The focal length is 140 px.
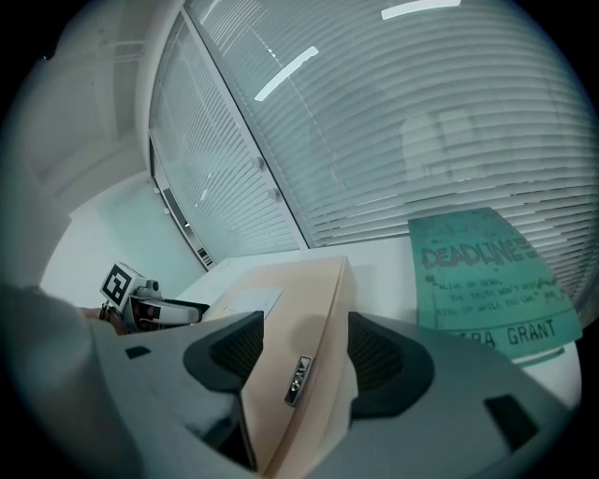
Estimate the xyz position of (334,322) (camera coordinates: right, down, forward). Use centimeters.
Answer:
(3.2, 7.8, 12.1)

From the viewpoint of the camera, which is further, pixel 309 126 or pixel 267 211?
pixel 267 211

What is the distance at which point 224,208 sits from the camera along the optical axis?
620 millimetres

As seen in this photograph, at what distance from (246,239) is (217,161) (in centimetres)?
36.2

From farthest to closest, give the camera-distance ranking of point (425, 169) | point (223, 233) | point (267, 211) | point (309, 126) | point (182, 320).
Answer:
point (223, 233) → point (267, 211) → point (309, 126) → point (425, 169) → point (182, 320)

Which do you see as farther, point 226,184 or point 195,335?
point 226,184

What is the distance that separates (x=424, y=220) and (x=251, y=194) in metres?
0.50

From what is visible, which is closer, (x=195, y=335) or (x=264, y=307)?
(x=195, y=335)

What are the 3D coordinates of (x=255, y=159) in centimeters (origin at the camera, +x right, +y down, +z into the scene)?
(-12.0, -21.3, 33.6)

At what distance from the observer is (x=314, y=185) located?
13.32 inches

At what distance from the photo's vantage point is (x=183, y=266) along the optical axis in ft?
5.35

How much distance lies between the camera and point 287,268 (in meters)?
0.23

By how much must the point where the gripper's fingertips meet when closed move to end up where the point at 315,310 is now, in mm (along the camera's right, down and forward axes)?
(23, 18, 27)

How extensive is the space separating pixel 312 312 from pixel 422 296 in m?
0.12

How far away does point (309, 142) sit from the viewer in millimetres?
287

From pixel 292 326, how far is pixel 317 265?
9.4 centimetres

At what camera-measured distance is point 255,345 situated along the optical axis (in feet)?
0.26

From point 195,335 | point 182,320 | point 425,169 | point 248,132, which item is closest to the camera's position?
point 195,335

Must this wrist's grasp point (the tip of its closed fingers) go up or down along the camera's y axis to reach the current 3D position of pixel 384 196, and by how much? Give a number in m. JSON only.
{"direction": "up", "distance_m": 0.143}

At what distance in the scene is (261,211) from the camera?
49.4 centimetres

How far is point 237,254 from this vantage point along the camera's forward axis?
2.583 feet

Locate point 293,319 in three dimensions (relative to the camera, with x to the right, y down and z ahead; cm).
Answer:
(-0.7, 8.2, 13.3)

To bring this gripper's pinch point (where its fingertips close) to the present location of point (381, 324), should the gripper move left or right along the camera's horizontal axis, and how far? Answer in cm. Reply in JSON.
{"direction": "right", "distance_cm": 4.9}

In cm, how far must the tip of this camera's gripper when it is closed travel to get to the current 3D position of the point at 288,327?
4.0

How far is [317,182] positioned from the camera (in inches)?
12.94

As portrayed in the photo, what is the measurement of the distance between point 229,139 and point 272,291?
0.51 meters

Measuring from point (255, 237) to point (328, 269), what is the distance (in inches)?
18.74
